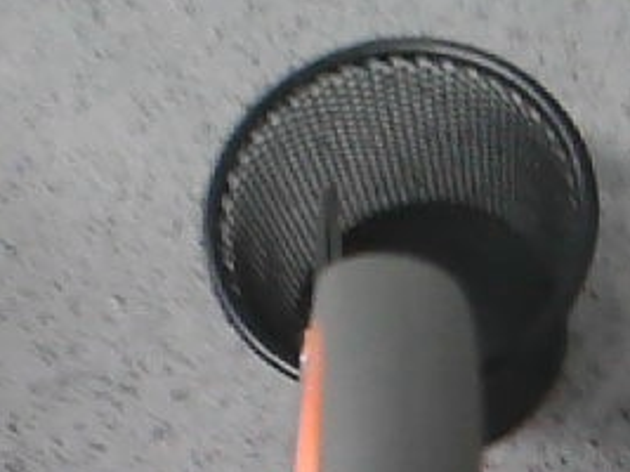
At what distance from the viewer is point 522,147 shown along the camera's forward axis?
28.8 centimetres

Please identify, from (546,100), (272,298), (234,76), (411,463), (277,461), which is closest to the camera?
(411,463)

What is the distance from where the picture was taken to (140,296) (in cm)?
36.8

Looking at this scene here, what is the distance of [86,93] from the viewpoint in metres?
0.399

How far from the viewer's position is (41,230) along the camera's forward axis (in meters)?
0.382

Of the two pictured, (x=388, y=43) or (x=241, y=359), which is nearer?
(x=388, y=43)

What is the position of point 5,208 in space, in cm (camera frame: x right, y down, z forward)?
(-10.2, -0.9, 38.7)

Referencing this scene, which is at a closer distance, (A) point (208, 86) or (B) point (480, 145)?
(B) point (480, 145)

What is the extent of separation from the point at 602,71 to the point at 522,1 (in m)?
0.037

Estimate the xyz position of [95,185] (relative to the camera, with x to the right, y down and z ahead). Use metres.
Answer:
(-0.072, -0.017, 0.385)

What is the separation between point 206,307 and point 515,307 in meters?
0.097

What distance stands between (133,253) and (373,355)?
0.306 metres

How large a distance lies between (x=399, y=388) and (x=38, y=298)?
315mm

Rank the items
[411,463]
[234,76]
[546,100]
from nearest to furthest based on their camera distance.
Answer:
1. [411,463]
2. [546,100]
3. [234,76]

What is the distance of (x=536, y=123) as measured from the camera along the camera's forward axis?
0.887 ft

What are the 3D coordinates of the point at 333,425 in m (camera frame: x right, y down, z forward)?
(0.001, 0.012, 0.073)

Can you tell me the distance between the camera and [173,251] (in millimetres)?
372

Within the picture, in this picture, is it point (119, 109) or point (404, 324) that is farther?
point (119, 109)

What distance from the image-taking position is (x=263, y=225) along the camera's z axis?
0.287 meters

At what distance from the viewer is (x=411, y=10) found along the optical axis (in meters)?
0.390

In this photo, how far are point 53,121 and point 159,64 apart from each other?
0.041 m

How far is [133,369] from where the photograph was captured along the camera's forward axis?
359 millimetres
